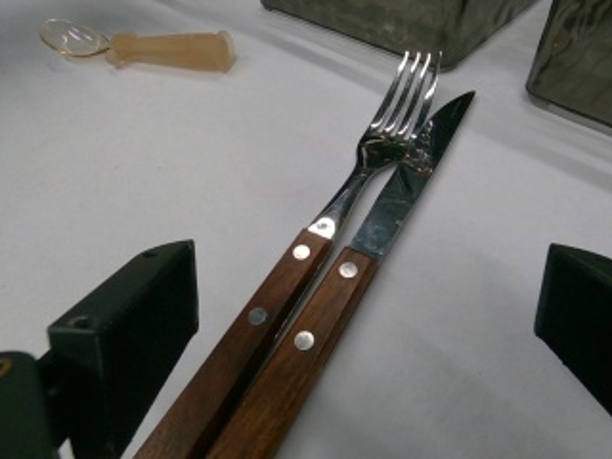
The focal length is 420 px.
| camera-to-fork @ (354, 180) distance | 0.17m. |
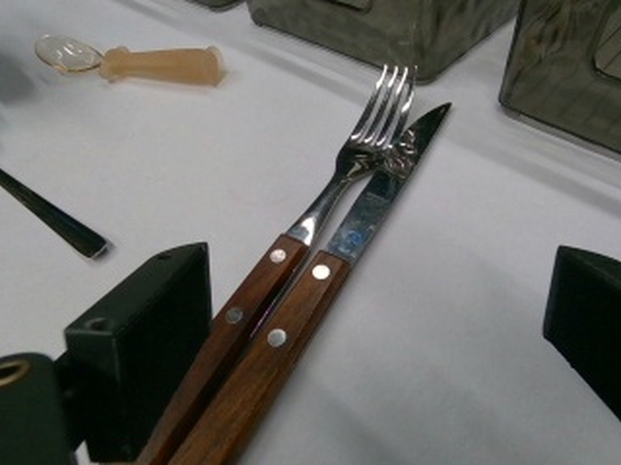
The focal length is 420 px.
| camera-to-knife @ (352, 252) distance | 0.15m. |
